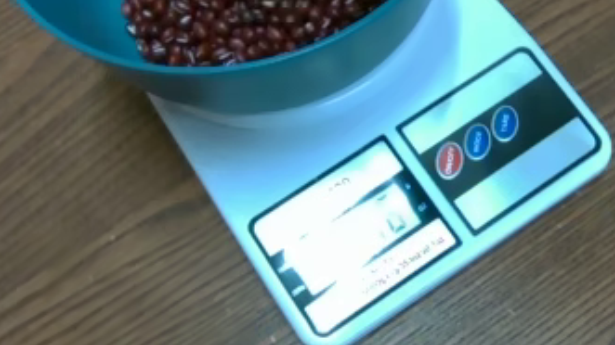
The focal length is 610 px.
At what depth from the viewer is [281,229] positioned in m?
0.25

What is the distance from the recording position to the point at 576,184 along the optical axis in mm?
238

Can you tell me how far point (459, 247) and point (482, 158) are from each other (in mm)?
39

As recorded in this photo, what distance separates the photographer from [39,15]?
0.652 ft

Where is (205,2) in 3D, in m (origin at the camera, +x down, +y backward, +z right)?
(-0.067, -0.250, -0.040)

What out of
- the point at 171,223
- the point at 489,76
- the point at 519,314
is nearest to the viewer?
the point at 519,314

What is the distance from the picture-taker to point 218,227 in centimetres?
27.2

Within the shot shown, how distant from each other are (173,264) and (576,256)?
0.17 m

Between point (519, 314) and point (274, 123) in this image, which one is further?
point (274, 123)

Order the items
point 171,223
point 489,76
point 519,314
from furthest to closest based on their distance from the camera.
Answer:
point 171,223, point 489,76, point 519,314

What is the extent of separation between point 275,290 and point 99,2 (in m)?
0.14

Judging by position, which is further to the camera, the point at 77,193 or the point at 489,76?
the point at 77,193

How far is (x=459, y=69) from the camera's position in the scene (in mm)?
258

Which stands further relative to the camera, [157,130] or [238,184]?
[157,130]

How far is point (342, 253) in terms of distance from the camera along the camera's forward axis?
0.789ft

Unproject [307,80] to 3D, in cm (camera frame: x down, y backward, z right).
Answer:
(-3.0, -20.4, 0.1)

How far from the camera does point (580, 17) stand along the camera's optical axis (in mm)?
281

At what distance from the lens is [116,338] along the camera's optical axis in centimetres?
26.1

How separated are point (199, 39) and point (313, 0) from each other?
0.153ft

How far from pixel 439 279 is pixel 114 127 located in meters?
0.17

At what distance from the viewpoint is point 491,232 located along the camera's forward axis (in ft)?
0.78

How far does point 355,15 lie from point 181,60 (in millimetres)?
70

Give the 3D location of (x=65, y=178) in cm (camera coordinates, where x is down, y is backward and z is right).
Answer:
(0.4, -29.5, -11.1)
